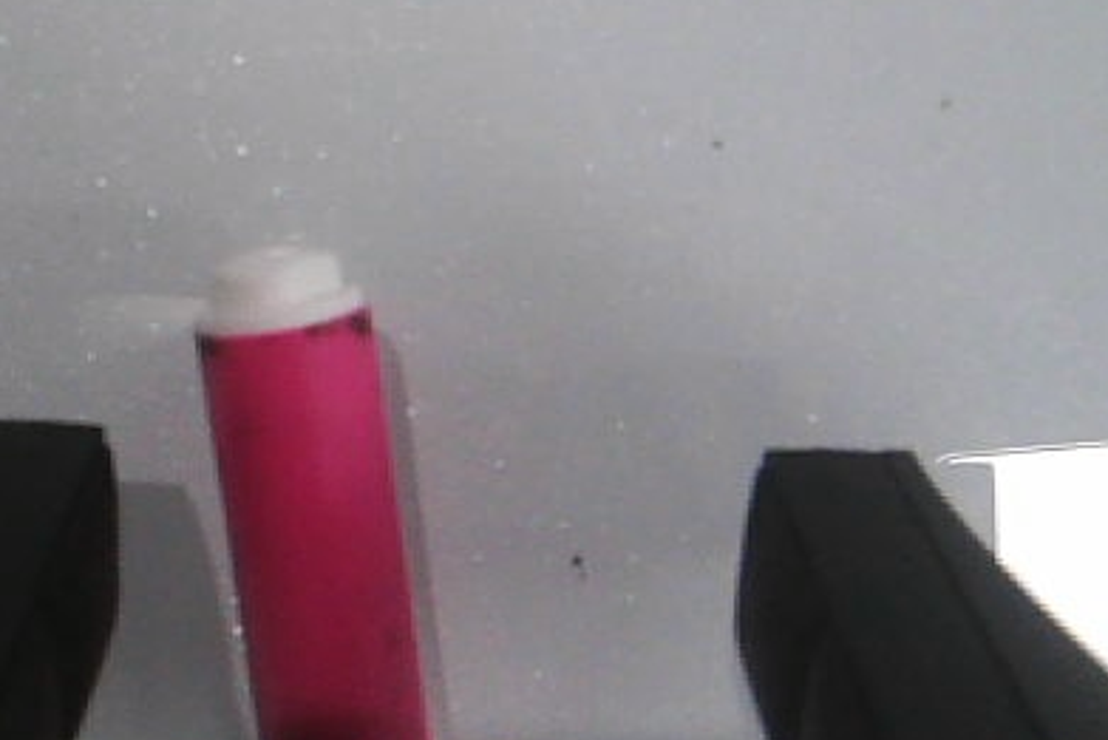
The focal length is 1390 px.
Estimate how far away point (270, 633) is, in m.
0.122
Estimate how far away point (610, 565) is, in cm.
13.3
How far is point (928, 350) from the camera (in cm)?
13.1
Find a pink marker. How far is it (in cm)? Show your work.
Pixel: (287, 347)
Edges: (244, 620), (410, 596)
Size in the image = √((410 - 244)² + (620 - 596)²) = 168 px
Physical size ≈ 1.5 cm
Depth = focal length · physical size / size in the image = 1390 · 1.5 / 168 = 12.4 cm
